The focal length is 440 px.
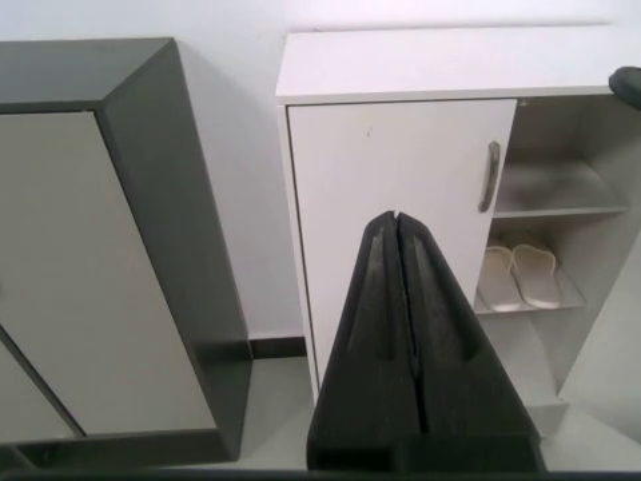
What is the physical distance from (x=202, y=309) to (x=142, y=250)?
0.209 metres

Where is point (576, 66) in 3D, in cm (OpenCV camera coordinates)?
(30.8, -21.0, 49.6)

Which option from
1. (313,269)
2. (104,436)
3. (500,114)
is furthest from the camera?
(104,436)

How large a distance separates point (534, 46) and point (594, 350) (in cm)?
50.4

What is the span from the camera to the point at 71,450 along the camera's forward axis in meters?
0.923

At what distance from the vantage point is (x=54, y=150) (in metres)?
0.494

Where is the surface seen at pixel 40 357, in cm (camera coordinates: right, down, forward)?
(-42.2, 17.8, 69.4)

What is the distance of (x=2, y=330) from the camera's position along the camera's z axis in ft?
2.152

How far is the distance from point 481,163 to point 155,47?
0.475 m

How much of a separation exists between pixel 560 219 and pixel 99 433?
0.951 metres

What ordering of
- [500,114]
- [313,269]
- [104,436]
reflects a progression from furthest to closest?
[104,436]
[313,269]
[500,114]

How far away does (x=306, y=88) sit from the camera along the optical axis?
18.26 inches

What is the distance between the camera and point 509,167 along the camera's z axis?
0.703m

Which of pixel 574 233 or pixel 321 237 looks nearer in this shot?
pixel 321 237

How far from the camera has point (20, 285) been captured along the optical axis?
0.608 metres

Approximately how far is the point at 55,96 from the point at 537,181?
2.149 ft

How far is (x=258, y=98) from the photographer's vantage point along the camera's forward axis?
0.729 meters

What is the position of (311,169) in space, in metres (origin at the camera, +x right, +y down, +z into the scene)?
(-0.009, -0.081, 0.502)

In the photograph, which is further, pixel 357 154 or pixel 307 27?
pixel 307 27

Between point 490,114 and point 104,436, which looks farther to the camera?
point 104,436

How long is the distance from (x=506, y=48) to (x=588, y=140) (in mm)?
273

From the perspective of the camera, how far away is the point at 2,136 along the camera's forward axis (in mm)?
486

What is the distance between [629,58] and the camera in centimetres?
51.7
